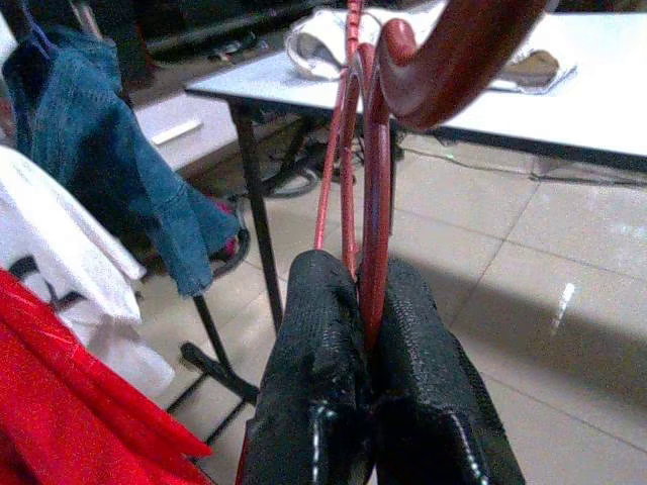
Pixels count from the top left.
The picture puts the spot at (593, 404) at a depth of 870 millimeters.
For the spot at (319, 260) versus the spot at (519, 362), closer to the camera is the spot at (319, 260).
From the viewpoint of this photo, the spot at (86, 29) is 525 millimeters away.
